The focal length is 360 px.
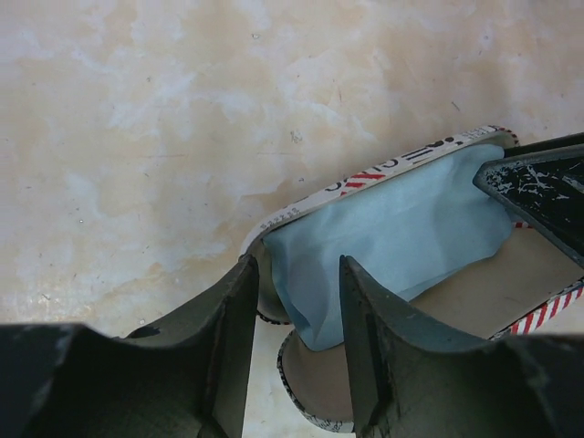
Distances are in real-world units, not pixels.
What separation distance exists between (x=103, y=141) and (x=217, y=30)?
0.087 metres

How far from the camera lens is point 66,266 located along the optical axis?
0.168 m

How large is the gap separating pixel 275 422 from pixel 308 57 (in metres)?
0.198

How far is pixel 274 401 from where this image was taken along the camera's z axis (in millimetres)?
179

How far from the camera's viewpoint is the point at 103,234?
17.2 cm

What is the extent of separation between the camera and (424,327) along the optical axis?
7.7 centimetres

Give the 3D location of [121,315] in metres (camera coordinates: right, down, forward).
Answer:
(-0.084, 0.046, 0.170)

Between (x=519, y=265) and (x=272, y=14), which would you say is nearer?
(x=519, y=265)

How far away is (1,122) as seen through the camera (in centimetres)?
16.9

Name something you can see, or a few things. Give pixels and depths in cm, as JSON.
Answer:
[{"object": "flag-printed case", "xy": [402, 163], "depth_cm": 17.5}]

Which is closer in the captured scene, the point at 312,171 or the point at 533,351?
the point at 533,351

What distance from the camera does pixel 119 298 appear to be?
0.171 m

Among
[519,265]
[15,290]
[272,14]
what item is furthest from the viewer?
[272,14]

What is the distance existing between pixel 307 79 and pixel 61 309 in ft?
0.566

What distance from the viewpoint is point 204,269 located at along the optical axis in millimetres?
180

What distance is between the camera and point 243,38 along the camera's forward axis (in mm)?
199

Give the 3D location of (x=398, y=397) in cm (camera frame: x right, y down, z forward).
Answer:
(1.7, 3.1, 6.1)

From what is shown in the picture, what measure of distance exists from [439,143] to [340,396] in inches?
5.18
